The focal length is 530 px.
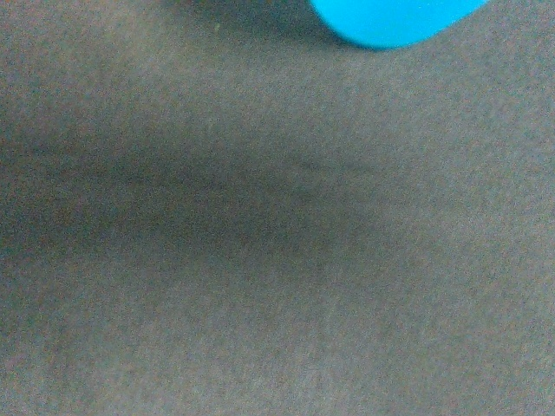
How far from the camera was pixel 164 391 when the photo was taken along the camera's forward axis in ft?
0.60

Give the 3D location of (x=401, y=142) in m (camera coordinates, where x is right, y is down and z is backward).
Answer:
(0.042, -0.023, -0.181)

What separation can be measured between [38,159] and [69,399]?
0.274 feet

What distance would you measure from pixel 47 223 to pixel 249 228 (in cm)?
6.9

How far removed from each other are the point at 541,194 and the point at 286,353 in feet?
0.33

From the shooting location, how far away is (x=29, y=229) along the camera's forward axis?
0.18m

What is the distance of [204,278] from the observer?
0.18 meters

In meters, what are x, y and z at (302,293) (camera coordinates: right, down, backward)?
(0.008, 0.029, -0.181)

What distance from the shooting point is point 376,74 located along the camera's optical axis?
18.2 centimetres

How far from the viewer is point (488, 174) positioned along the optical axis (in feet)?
0.59

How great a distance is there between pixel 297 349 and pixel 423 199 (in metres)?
0.07

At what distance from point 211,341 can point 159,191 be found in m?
0.05

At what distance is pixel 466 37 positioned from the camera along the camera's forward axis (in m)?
0.18

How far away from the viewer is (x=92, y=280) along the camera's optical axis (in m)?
0.18

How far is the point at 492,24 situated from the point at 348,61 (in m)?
0.05

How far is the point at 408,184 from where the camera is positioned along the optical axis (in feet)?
0.59

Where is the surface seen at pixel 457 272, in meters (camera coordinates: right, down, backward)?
(0.061, 0.022, -0.180)

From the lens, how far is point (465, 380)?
18.0cm
